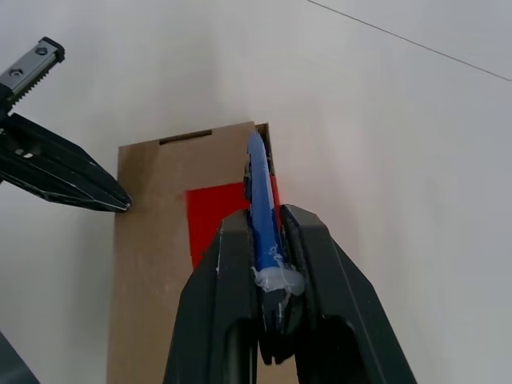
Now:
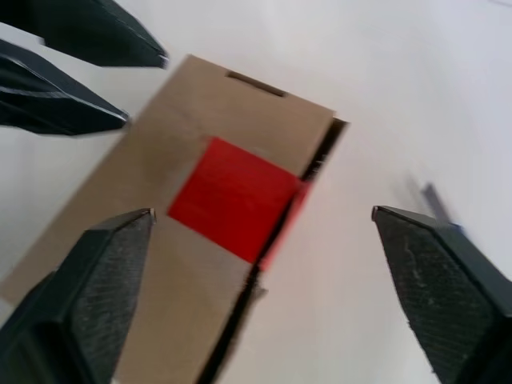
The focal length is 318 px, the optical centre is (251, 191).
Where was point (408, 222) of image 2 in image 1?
on the gripper
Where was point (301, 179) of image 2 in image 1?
moved
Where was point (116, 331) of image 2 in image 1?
on the gripper
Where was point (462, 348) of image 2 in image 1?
on the gripper
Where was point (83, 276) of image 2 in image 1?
on the gripper
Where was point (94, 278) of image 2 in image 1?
on the gripper
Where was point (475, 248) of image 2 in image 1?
on the gripper
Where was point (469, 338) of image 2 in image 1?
on the gripper
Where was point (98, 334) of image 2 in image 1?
on the gripper
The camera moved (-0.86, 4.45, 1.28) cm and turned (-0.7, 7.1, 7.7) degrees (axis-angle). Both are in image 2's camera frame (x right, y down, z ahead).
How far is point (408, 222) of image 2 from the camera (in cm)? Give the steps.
Match in image 1: it moves with the camera, so can't triangulate
Depth: about 8.0 cm
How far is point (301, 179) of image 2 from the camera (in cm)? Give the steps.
Match in image 1: it moved, so can't triangulate
Depth: about 13.9 cm
